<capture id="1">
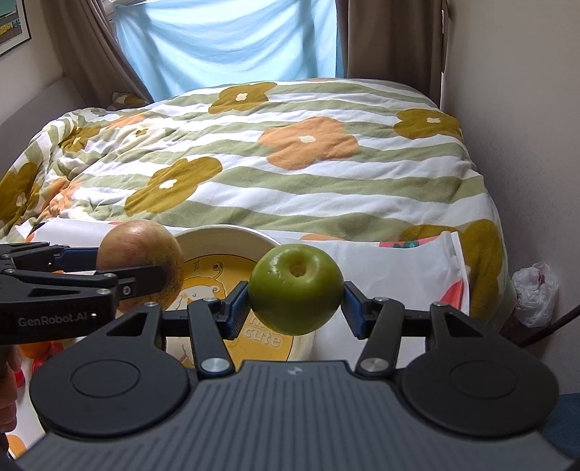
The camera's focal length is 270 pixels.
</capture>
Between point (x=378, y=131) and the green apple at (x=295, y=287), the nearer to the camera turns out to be the green apple at (x=295, y=287).
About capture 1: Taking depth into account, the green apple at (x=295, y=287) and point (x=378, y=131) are 0.76 meters apart.
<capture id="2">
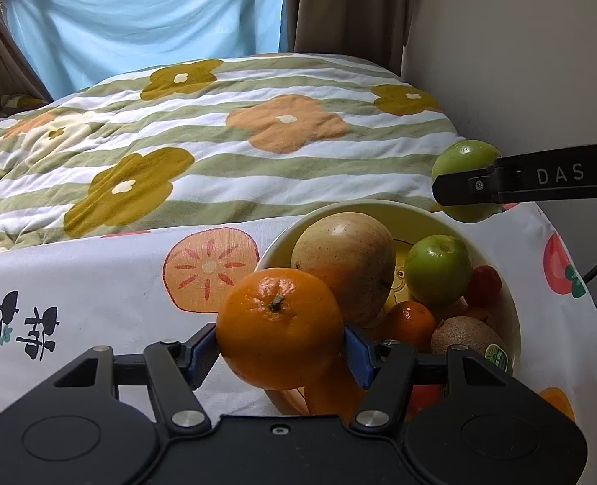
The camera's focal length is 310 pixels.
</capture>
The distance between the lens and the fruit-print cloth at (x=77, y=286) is 0.23 meters.
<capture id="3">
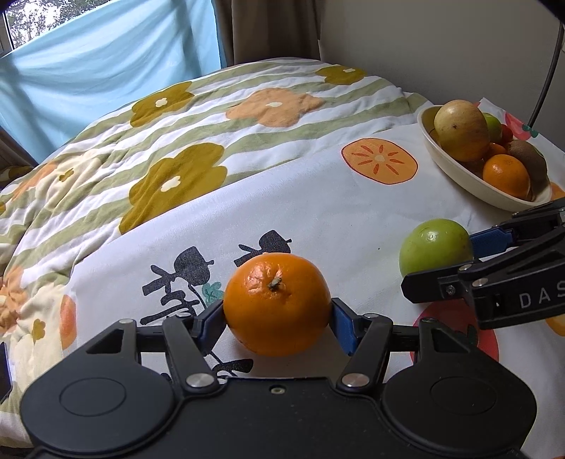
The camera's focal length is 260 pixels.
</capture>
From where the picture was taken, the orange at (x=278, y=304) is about 0.12 meters away.
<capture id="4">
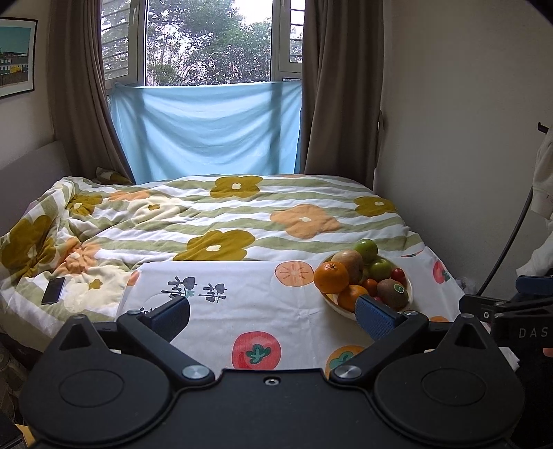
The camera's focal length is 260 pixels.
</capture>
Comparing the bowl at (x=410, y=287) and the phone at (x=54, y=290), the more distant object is the phone.
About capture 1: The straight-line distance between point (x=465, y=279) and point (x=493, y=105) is 0.82 meters.
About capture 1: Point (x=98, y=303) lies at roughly 0.09 meters from the camera.
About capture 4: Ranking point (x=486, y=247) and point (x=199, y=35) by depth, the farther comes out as point (x=199, y=35).
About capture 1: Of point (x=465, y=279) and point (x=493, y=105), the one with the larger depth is point (x=493, y=105).
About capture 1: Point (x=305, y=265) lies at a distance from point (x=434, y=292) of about 0.16 meters.
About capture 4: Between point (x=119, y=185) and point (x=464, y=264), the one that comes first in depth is point (x=464, y=264).
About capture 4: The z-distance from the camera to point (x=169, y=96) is 1.41 meters.
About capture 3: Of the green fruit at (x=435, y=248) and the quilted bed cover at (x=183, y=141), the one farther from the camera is the quilted bed cover.
